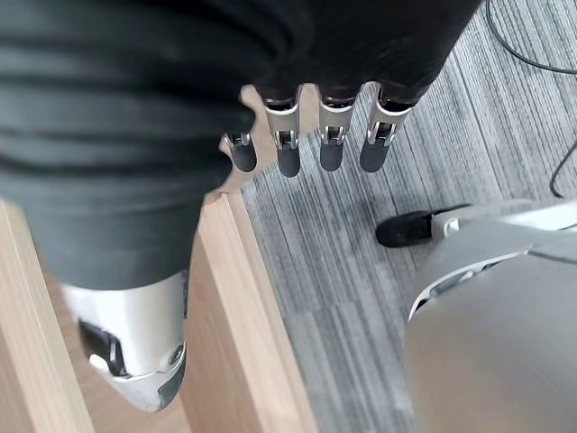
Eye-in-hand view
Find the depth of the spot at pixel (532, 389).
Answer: ~8.2 cm
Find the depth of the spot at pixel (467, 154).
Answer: ~51.7 cm
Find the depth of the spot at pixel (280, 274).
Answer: ~70.7 cm
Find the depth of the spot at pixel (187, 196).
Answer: ~5.1 cm
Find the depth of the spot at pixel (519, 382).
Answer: ~8.7 cm
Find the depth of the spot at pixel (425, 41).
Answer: ~6.7 cm
